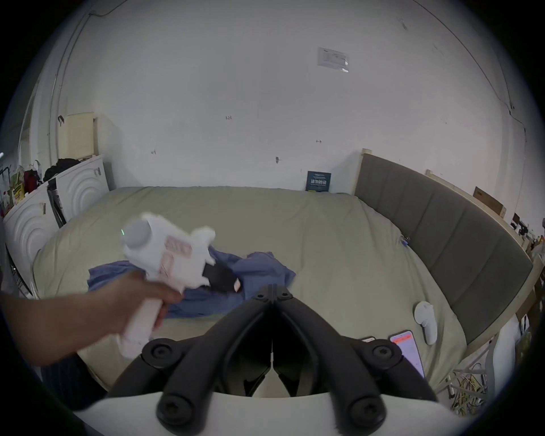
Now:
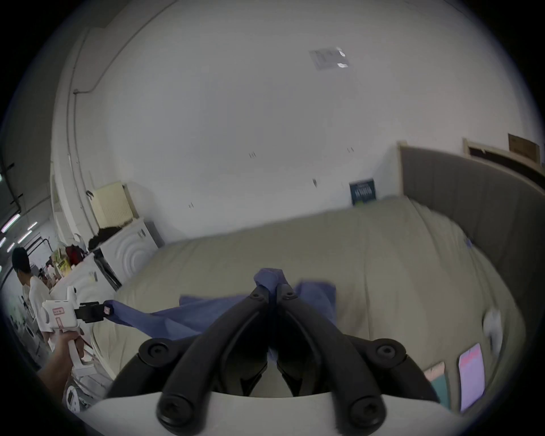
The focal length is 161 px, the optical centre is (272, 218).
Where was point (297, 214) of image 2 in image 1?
[252, 185]
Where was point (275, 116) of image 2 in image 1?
[263, 91]
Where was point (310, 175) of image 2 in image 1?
[275, 152]
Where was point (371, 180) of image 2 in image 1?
[329, 174]
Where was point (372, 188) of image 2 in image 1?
[328, 181]
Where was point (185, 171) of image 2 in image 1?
[159, 117]
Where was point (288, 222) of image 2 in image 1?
[242, 188]
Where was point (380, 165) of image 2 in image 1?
[340, 164]
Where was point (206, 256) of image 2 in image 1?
[156, 202]
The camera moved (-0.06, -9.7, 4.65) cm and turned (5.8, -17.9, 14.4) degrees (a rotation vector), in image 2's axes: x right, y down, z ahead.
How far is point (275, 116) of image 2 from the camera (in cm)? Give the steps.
Same point in image 1: (263, 91)
Lens distortion: too large to triangulate
Depth by eye ≈ 85.9 cm
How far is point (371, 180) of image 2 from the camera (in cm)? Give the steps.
Same point in image 1: (329, 174)
Lens distortion: too large to triangulate
Depth by eye ≈ 91.1 cm
